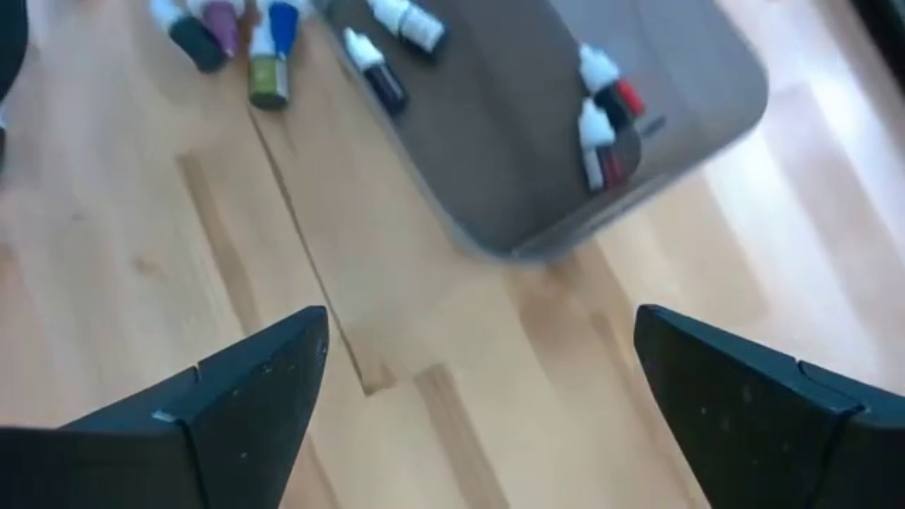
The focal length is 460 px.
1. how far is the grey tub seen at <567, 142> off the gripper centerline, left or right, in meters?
Right 0.054 m.
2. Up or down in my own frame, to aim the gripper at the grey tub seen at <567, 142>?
Up.
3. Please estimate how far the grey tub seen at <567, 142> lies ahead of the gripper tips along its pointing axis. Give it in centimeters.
16.7 cm.
